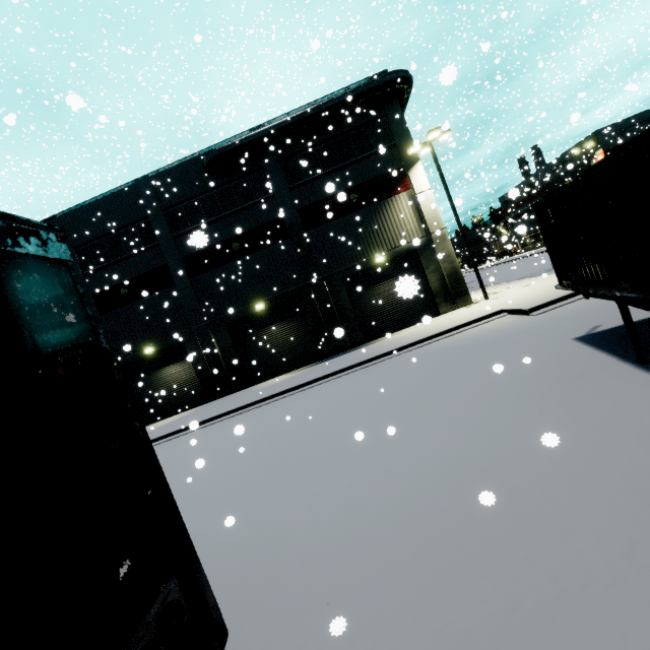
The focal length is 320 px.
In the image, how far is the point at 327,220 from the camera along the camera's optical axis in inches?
798

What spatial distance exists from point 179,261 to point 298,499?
61.4 ft

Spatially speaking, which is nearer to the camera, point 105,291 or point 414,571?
point 414,571

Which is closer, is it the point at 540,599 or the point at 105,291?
the point at 540,599

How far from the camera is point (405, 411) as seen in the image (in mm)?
7930

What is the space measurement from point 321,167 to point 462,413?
713 inches

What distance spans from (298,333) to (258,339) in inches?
104

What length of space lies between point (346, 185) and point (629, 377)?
1775 cm

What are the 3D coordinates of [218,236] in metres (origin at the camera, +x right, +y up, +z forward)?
(-6.76, 5.66, 20.70)

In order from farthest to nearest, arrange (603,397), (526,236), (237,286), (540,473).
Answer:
(526,236) → (237,286) → (603,397) → (540,473)

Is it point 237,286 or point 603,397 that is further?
point 237,286

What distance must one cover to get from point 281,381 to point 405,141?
16.0 m

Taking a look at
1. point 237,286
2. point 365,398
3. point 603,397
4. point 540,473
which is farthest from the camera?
point 237,286

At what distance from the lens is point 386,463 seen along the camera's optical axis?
19.3 ft

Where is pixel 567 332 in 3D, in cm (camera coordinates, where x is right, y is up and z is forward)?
(680, -21, 912)

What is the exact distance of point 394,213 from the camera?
2003 centimetres

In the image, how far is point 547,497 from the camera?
3.79 m

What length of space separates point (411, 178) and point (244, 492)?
19090 mm

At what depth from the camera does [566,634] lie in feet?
8.09

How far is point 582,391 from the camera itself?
18.9ft

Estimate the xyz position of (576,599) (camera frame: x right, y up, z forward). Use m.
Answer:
(2.07, -2.26, 2.67)

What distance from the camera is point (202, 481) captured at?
334 inches

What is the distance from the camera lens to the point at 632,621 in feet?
7.86
